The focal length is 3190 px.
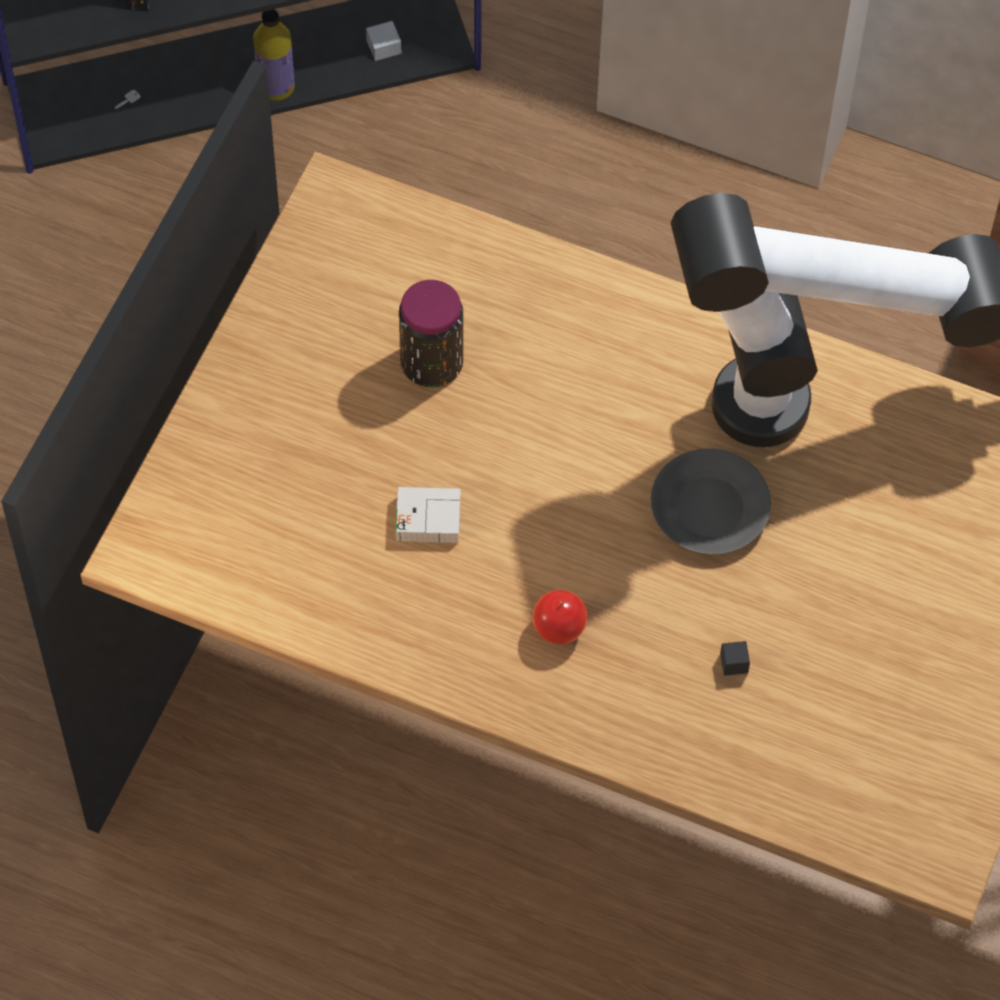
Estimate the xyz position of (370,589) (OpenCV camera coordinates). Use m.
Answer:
(-0.169, 0.117, 4.159)

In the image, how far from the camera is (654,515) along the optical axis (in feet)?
13.752

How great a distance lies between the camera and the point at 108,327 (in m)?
4.173

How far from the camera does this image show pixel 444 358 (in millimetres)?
4243

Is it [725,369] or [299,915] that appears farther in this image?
[299,915]

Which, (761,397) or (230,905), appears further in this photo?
(230,905)

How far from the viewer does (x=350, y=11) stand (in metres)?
5.730

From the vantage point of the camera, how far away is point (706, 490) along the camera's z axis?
4231 millimetres

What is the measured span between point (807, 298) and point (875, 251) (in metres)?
1.437

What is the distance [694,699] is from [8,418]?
168.7 centimetres

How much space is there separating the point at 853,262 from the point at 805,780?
656mm

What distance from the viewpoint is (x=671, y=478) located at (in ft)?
13.870

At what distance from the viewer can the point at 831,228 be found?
553.1 cm

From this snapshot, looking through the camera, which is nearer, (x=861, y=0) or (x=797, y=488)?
(x=797, y=488)

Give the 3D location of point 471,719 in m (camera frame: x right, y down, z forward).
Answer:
(-0.036, 0.280, 4.070)

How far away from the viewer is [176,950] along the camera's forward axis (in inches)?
192.01

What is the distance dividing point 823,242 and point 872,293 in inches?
3.79
